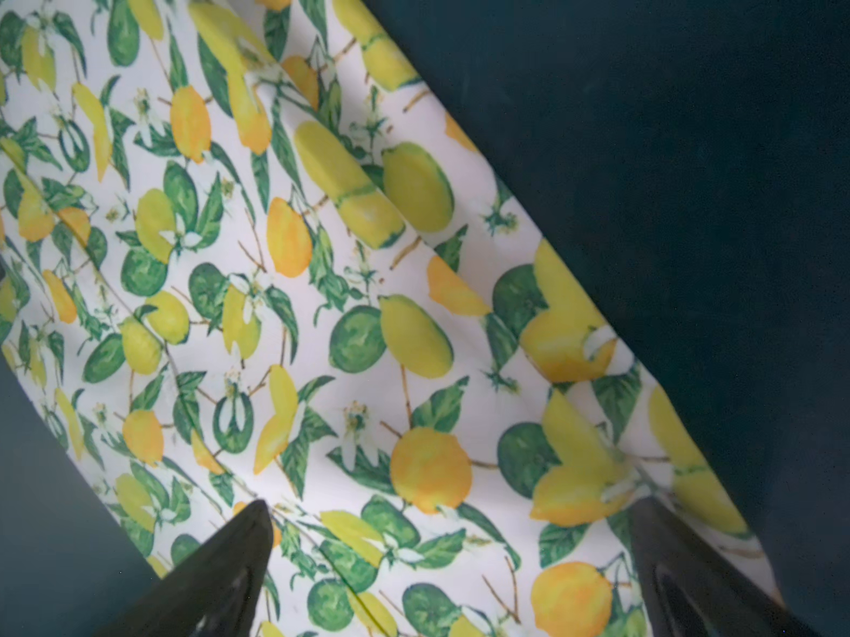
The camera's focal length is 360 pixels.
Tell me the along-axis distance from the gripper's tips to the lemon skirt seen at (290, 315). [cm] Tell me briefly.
4.4 cm from the fingertips.

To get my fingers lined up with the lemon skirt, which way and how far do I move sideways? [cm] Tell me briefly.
It's 4.9 cm to the left.

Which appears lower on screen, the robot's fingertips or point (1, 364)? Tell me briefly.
The robot's fingertips are lower in the photo.

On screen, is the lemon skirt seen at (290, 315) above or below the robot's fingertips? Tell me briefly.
In the shot, the lemon skirt seen at (290, 315) is above the robot's fingertips.

